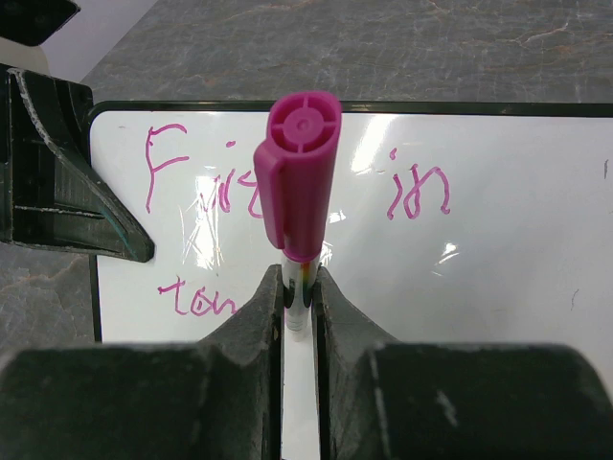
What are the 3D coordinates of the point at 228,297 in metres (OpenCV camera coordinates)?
(-0.045, 0.040, 0.222)

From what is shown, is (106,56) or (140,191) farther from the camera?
(106,56)

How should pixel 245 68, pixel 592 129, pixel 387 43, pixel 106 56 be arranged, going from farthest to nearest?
pixel 106 56
pixel 245 68
pixel 387 43
pixel 592 129

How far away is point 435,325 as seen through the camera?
0.18 meters

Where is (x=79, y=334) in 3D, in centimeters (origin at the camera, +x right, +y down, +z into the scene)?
(-21.7, 10.0, 35.6)

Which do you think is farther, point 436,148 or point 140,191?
point 140,191

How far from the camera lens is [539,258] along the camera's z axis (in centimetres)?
16.4

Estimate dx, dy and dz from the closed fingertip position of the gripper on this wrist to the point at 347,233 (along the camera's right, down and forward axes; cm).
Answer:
(2.4, -1.7, 4.2)

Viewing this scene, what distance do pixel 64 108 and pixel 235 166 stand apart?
11.9 centimetres

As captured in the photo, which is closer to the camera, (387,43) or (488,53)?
(488,53)

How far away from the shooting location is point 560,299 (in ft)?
0.54

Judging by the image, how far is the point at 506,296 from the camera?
17.1cm

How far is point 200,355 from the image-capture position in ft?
0.12

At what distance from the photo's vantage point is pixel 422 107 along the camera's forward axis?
17.3 cm

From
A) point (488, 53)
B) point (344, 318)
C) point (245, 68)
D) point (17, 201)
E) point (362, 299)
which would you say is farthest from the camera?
point (245, 68)

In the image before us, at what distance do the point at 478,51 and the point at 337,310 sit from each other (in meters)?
0.38

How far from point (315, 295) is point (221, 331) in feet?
0.12

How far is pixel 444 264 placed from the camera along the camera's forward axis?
0.583 ft

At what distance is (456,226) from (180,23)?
23.05 inches

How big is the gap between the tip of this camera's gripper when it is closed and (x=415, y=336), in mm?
77

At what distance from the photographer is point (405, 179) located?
0.18 metres

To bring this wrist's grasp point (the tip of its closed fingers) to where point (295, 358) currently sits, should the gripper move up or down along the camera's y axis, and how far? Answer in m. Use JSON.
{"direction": "down", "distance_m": 0.055}

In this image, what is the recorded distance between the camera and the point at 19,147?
210mm

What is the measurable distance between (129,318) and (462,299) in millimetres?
201

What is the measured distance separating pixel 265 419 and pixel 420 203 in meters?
0.14

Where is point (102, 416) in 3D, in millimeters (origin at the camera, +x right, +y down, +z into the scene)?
(-17, 16, 31)

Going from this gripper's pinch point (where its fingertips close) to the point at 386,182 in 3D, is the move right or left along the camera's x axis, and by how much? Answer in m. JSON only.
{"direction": "right", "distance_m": 0.042}
